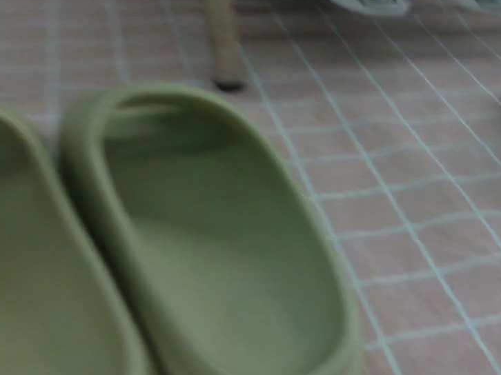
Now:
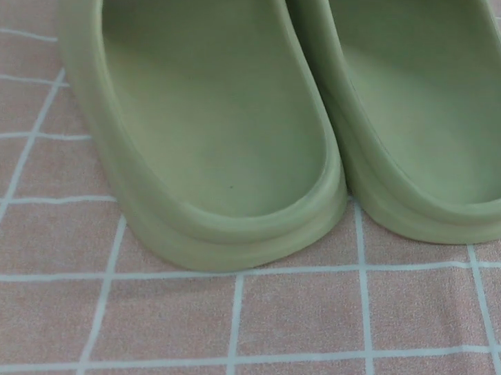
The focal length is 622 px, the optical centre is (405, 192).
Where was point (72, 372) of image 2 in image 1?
out of view
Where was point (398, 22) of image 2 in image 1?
[198, 185]
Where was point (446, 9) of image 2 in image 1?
[246, 167]
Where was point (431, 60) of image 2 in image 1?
[237, 221]
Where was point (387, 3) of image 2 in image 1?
[184, 165]
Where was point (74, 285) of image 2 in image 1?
out of view
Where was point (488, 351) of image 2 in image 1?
out of view
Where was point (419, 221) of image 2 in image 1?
out of view
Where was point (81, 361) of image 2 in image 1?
out of view
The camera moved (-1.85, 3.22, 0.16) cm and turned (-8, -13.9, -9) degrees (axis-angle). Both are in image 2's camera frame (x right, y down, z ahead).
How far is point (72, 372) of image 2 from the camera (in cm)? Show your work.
Match in image 1: out of view, so can't triangulate
Depth by eye ≈ 21.4 cm
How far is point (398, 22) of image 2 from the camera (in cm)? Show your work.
Match in image 1: (198, 185)
Lens distortion: small
Without the rotation = (198, 185) rotated by (8, 13.9, 9) degrees = (364, 80)
Disparity in y = 80 - 22 = 58 px
Pixels from centre = 80 - 192 = -112 px
Depth = (focal length · move down - pixels from centre · move ahead) / disparity = (622 · 3.22 - (-112) · 0.16) / 58 = (2002.84 - (-17.92)) / 58 = 2020.76 / 58 = 34.8 cm
